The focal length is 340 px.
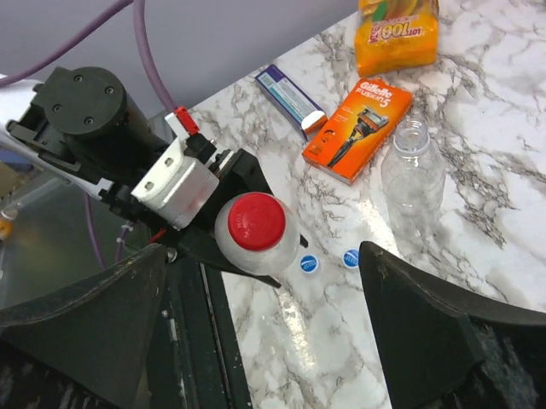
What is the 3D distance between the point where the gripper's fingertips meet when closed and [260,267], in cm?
7.8

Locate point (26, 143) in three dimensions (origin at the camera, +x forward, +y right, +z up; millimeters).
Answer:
(314, -236, 60)

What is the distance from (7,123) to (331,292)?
1.366 feet

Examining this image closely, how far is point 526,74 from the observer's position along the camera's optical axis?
496mm

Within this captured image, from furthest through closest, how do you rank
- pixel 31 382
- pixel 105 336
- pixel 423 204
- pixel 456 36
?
pixel 456 36, pixel 423 204, pixel 105 336, pixel 31 382

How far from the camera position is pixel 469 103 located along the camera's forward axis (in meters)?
0.51

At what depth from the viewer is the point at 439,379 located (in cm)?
7.6

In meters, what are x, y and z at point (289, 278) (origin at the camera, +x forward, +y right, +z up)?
(0.501, 0.021, -0.107)

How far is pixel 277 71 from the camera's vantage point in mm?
648

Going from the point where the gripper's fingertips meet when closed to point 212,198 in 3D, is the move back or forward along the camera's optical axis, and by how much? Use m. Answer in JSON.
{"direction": "forward", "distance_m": 0.130}

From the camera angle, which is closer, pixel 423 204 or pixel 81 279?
pixel 423 204

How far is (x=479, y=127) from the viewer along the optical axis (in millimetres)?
489

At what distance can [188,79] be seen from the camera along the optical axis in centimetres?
74.7

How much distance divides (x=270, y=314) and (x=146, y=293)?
15.27 inches

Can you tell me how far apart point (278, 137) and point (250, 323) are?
1.090 feet

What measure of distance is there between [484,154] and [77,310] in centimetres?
52.8

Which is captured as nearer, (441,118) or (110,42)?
(441,118)

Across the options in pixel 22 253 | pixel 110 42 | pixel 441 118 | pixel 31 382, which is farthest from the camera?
pixel 22 253

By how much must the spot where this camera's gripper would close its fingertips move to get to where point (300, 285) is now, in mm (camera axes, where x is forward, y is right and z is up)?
(341, 43, -97)

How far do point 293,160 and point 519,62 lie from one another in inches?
14.97

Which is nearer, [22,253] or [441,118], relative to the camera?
[441,118]

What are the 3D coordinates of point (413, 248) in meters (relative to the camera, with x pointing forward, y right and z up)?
(0.453, 0.187, -0.057)

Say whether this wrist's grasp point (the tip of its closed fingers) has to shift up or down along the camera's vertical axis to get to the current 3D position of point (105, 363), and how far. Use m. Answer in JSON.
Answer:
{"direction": "down", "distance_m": 0.025}

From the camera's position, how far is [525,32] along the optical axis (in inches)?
20.73

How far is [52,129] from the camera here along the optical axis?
1.004 feet

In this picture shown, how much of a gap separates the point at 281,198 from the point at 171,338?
28.5 centimetres

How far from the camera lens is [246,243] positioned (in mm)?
176
